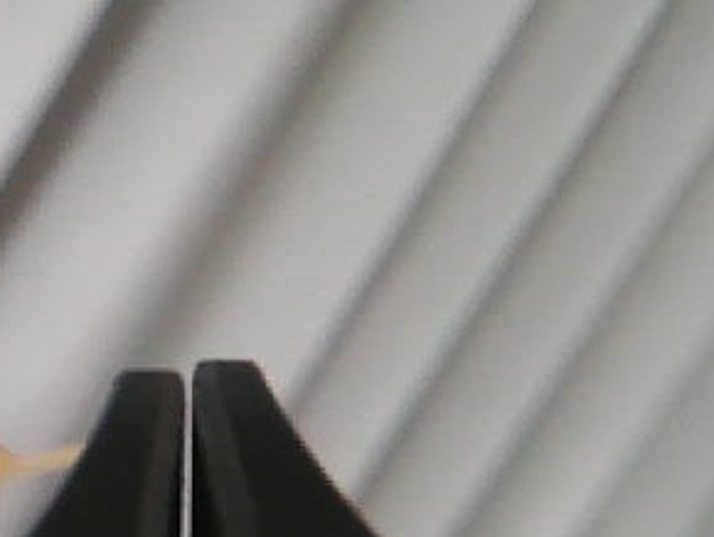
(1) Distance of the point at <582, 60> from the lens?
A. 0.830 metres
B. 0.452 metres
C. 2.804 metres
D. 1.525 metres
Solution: A
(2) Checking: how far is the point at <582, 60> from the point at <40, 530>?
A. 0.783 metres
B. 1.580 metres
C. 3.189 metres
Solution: A
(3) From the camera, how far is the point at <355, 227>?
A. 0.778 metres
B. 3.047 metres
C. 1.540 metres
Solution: A
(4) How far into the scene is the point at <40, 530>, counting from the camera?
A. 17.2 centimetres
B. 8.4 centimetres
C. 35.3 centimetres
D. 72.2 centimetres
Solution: B
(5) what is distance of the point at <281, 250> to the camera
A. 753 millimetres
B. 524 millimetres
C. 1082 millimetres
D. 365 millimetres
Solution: A
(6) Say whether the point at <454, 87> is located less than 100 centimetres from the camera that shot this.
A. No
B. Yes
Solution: B
